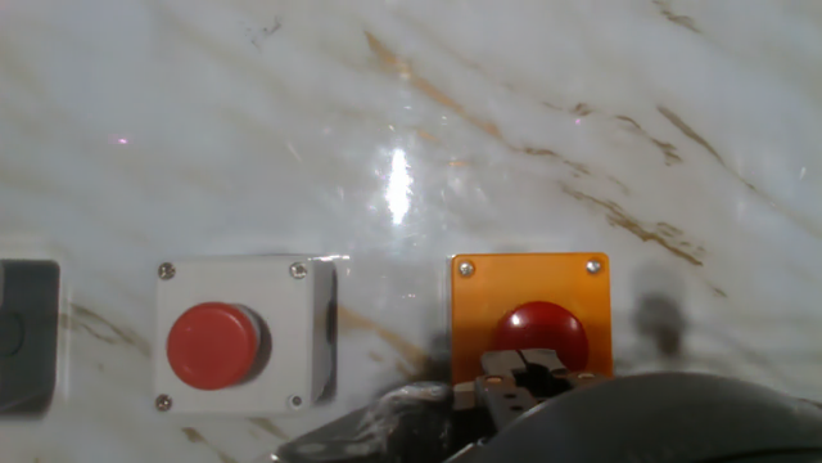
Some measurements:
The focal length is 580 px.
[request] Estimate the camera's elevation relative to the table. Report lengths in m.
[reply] Approximately 0.329 m.
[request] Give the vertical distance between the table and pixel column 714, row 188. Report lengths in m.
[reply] Approximately 0.000 m.
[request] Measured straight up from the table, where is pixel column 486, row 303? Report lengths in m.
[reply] Approximately 0.065 m.
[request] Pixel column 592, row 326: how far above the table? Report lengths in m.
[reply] Approximately 0.066 m.
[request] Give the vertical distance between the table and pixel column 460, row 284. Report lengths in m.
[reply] Approximately 0.063 m.
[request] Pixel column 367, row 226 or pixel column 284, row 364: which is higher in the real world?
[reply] Pixel column 284, row 364.
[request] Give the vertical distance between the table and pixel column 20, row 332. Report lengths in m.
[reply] Approximately 0.031 m.
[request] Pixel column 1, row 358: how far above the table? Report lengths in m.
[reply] Approximately 0.045 m.
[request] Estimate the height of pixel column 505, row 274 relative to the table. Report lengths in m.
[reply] Approximately 0.065 m.
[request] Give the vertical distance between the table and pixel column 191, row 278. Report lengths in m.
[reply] Approximately 0.068 m.
